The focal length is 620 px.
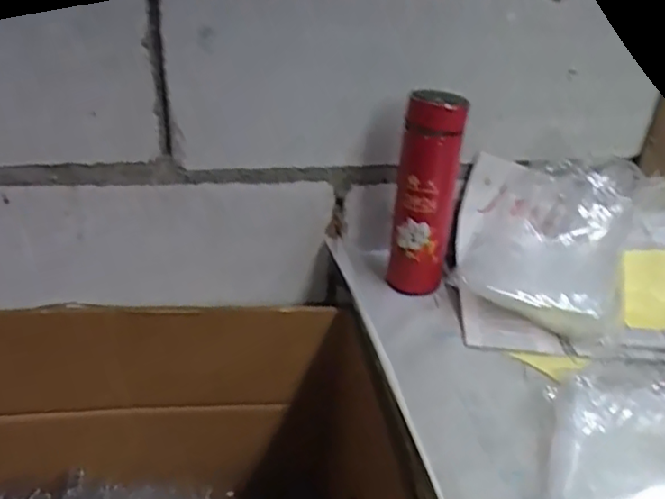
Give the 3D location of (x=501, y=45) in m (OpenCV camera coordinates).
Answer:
(0.203, -0.245, 0.749)

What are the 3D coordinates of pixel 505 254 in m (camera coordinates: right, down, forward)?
(0.209, 0.006, 0.756)

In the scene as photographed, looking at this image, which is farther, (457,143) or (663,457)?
(457,143)

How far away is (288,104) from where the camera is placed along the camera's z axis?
1.010 meters

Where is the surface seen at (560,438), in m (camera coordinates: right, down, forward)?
(0.197, 0.163, 0.539)

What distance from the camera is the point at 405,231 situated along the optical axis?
0.727 meters

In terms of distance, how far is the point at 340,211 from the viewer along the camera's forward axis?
2.705 feet

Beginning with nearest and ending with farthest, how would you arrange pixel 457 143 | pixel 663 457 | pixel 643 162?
pixel 663 457, pixel 457 143, pixel 643 162

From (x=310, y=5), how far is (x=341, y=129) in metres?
0.315

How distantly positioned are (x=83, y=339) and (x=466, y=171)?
518mm

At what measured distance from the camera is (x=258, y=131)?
1.018 meters

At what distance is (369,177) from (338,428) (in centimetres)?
32.8

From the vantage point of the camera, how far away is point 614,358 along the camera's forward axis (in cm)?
67.9

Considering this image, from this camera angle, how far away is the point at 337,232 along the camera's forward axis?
2.716 feet

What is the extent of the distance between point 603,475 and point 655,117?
0.535 metres

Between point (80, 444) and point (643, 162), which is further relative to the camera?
point (643, 162)

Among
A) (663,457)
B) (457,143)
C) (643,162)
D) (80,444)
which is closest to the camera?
(663,457)

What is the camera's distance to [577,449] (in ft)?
1.731

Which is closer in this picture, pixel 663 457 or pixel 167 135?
pixel 663 457

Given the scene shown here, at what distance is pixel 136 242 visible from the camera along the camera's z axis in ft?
2.589

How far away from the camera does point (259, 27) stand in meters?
0.816

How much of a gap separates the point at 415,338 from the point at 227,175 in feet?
1.007

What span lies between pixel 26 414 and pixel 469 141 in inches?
25.35
